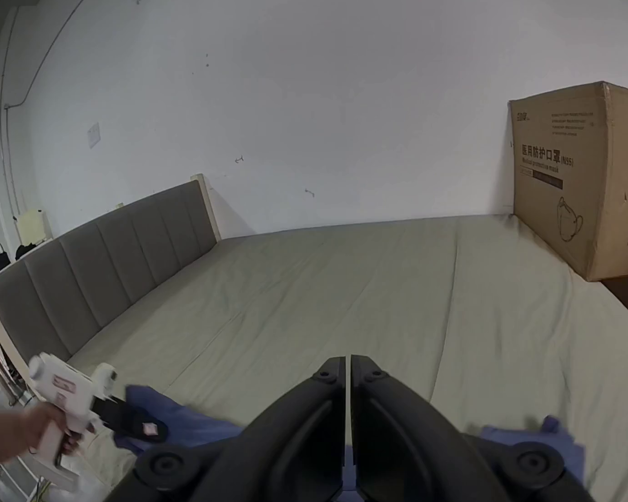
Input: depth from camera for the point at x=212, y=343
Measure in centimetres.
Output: Around 55.5 centimetres.
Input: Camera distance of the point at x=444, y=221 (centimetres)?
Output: I'd say 97.0 centimetres.
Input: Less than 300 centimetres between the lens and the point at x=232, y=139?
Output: Yep.
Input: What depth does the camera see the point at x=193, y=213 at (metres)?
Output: It's roughly 1.240 metres from the lens.
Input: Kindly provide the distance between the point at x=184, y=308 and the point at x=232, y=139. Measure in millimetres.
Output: Around 859 millimetres, point to point.
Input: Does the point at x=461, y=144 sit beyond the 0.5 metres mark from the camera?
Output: Yep.
